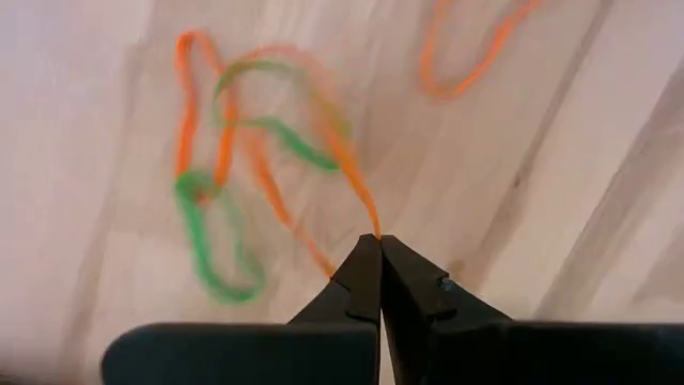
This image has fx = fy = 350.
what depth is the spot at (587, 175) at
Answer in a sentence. It's about 17 cm away.
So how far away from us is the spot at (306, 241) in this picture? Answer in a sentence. It's about 18 cm away.
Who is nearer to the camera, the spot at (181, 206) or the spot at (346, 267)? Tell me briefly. the spot at (346, 267)
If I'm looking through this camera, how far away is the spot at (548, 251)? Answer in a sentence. It's roughly 18 cm from the lens.
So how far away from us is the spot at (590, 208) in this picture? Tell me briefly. About 18 cm from the camera.
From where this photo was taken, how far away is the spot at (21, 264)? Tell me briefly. Somewhere near 19 cm.
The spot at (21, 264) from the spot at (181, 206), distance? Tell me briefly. 10 cm or so.
